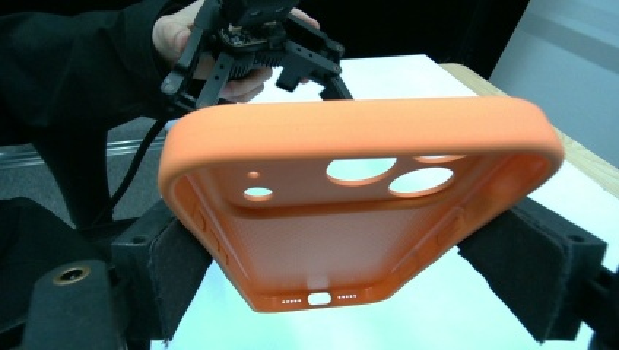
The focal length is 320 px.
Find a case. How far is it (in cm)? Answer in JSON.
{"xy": [351, 219], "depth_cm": 8.3}
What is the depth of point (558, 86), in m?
1.362
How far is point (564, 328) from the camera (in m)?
0.068
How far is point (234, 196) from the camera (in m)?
0.071
